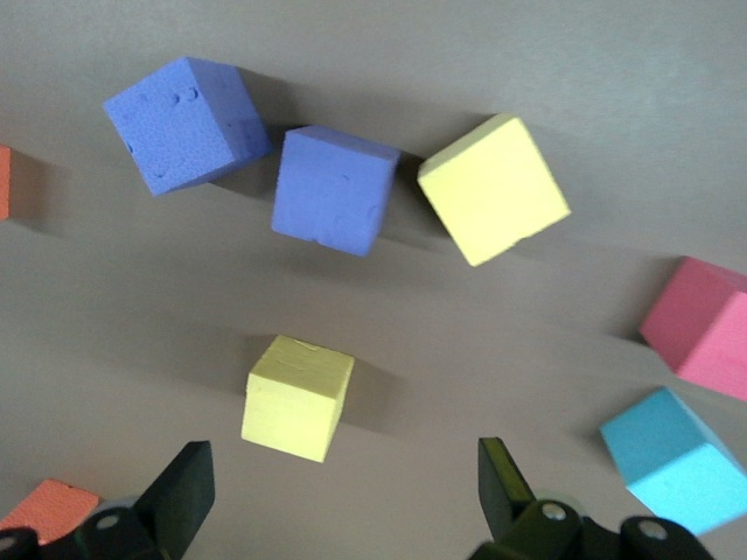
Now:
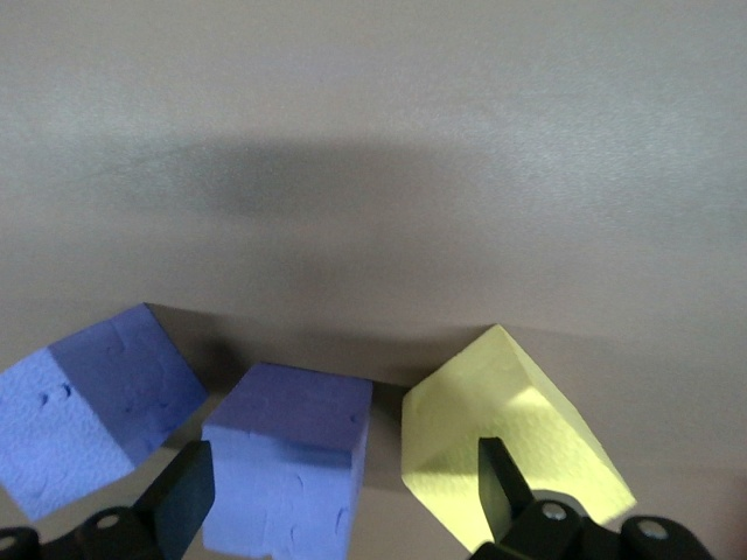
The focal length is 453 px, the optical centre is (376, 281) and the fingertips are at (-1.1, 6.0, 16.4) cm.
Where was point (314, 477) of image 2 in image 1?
[358, 179]
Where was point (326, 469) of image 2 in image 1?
[368, 173]
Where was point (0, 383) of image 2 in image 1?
[147, 83]
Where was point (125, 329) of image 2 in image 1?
[225, 75]
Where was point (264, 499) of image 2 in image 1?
[320, 194]
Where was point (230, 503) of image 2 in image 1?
[295, 195]
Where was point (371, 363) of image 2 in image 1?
[401, 136]
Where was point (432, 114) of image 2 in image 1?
out of view
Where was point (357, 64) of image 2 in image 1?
out of view
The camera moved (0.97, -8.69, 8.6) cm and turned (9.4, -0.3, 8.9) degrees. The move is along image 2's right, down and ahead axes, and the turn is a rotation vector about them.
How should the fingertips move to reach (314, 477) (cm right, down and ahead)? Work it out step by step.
In image 1: (358, 179)
Lens distortion: small
Corrected for the turn = (358, 179) rotated by (-9.4, 0.3, -8.9) degrees = (351, 258)
Disparity in y = 258 - 477 = -219 px
Pixels from centre = 258 - 281 = -23 px
Depth = (focal length * move down - pixels from centre * move ahead) / disparity = (453 * (-8.69) - (-23) * 8.6) / (-219) = (-3936.57 - (-197.8)) / (-219) = -3738.77 / (-219) = 17.1 cm
Right of the camera = (x - centre x) * depth / focal length = (314 - 376) * 17.1 / 453 = -2.3 cm
Down from the camera = (y - centre y) * depth / focal length = (477 - 281) * 17.1 / 453 = 7.4 cm
Offset = (right, down, depth) - fingertips = (-2.3, 7.4, 17.1) - (-1.1, 6.0, 16.4) = (-1.2, 1.4, 0.7) cm
Between the fingers? maybe
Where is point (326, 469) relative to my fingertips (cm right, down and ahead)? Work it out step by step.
In image 1: (368, 173)
Lens distortion: small
Corrected for the turn = (368, 173) rotated by (-9.4, 0.3, -8.9) degrees = (360, 251)
Disparity in y = 251 - 469 = -218 px
Pixels from centre = 251 - 281 = -30 px
Depth = (focal length * move down - pixels from centre * move ahead) / disparity = (453 * (-8.69) - (-30) * 8.6) / (-218) = (-3936.57 - (-258)) / (-218) = -3678.57 / (-218) = 16.9 cm
Right of the camera = (x - centre x) * depth / focal length = (326 - 376) * 16.9 / 453 = -1.9 cm
Down from the camera = (y - centre y) * depth / focal length = (469 - 281) * 16.9 / 453 = 7.0 cm
Offset = (right, down, depth) - fingertips = (-1.9, 7.0, 16.9) - (-1.1, 6.0, 16.4) = (-0.8, 1.0, 0.5) cm
Between the fingers? maybe
